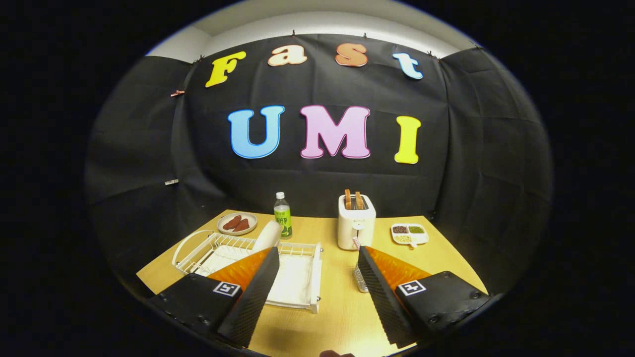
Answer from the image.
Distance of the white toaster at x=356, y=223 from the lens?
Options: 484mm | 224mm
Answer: 484mm
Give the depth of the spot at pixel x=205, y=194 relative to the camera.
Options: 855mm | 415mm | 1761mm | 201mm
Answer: 855mm
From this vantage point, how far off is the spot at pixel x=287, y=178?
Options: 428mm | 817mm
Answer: 817mm
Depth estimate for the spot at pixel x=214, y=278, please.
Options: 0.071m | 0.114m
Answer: 0.071m
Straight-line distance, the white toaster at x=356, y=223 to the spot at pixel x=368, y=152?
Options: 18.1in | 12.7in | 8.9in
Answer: 18.1in
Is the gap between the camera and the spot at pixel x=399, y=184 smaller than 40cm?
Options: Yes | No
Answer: No
